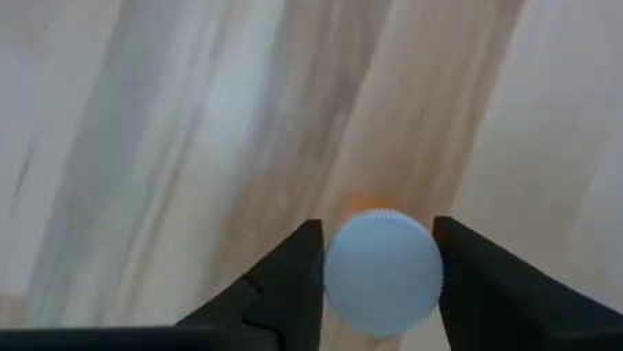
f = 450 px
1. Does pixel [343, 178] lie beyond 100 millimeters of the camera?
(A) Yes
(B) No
(A)
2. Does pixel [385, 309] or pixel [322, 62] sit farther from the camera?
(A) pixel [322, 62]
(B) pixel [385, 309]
(A)
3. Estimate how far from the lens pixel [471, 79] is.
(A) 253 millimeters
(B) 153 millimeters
(B)
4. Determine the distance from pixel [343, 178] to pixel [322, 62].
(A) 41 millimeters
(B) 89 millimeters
(A)
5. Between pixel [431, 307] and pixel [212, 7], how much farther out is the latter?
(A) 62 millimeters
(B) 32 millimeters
(A)
